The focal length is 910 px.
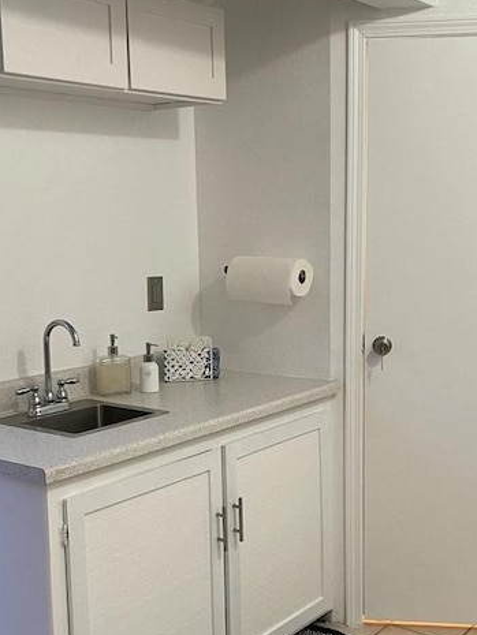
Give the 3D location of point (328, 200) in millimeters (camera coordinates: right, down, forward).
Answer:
(293, -380, 2952)

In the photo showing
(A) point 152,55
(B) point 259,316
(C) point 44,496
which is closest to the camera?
(C) point 44,496

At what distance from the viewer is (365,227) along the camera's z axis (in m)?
2.92

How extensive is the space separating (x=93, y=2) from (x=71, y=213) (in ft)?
2.07

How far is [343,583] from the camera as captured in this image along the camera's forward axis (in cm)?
305

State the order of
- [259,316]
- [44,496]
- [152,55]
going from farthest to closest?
[259,316] > [152,55] > [44,496]

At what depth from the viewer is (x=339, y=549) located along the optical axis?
10.0 ft

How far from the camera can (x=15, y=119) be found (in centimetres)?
260

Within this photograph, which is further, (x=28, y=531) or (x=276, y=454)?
(x=276, y=454)

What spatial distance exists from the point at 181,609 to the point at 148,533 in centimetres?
26

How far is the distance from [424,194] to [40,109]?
1.19 meters

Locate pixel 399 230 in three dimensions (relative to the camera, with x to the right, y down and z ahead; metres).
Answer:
(0.51, -0.28, 2.89)

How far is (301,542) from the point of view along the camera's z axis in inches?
112

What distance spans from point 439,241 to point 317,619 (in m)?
1.33

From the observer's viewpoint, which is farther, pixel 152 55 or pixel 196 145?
pixel 196 145

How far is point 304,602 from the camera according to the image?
2870 mm

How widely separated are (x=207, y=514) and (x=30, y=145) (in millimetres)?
1161

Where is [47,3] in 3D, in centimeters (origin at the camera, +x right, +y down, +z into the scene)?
(-47, -78, 230)

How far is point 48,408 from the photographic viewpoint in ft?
8.49

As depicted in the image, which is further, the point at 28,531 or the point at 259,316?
the point at 259,316

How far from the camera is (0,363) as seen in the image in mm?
2581

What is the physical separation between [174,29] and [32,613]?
5.44 ft

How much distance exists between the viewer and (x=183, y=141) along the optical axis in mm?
3183
